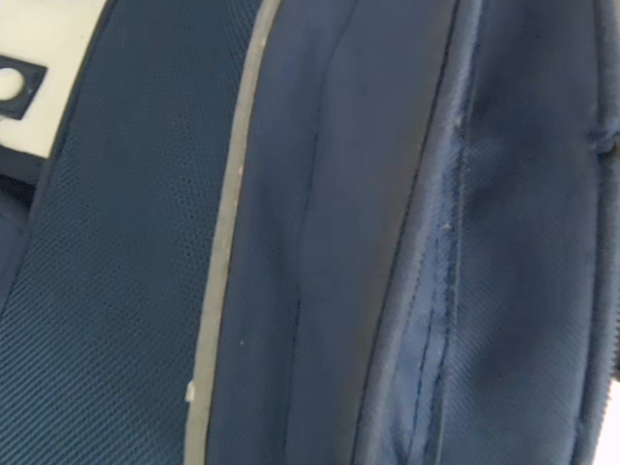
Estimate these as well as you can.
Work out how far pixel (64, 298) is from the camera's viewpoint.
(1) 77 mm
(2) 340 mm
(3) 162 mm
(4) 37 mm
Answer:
(3) 162 mm
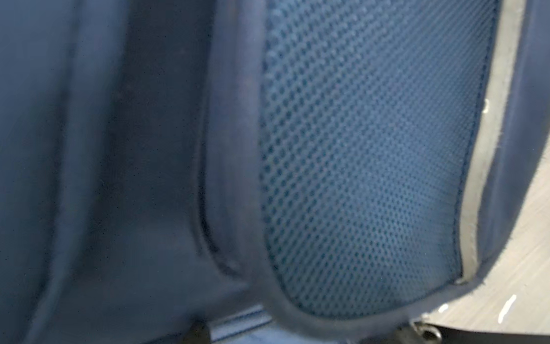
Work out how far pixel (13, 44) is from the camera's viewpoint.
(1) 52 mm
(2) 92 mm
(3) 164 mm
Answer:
(1) 52 mm
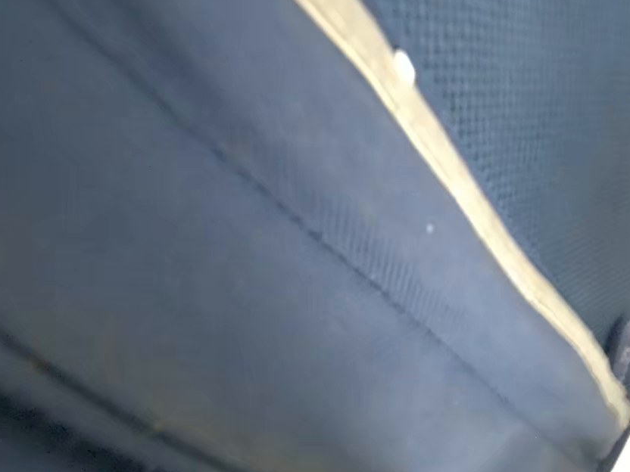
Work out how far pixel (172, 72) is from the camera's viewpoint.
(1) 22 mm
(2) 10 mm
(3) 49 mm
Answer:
(3) 49 mm
